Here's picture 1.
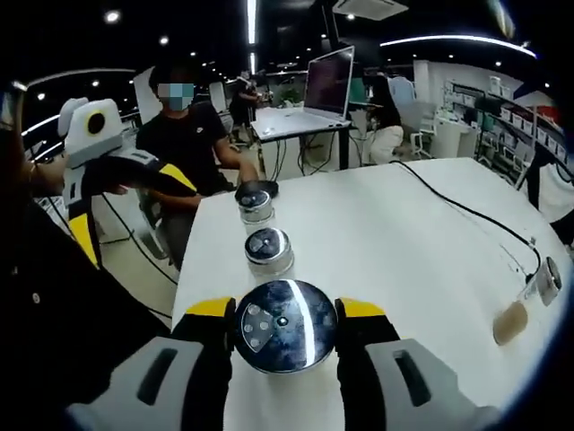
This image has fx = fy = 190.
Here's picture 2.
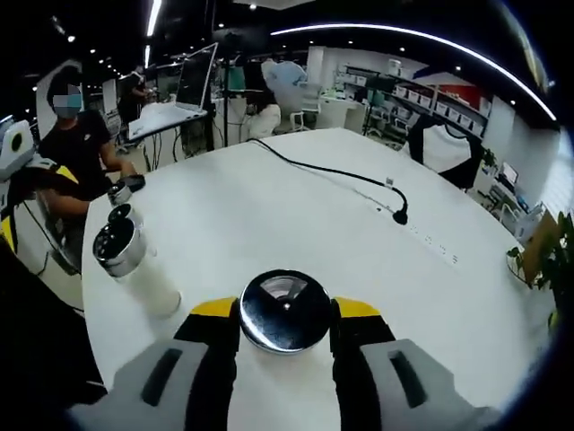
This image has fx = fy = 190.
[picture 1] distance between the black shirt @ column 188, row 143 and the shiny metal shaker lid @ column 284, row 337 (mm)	877
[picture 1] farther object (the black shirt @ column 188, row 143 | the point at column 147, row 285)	point at column 147, row 285
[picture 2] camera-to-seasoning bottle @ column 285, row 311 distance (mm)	96
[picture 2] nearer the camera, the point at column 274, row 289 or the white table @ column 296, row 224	point at column 274, row 289
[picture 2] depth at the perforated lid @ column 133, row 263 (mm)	115
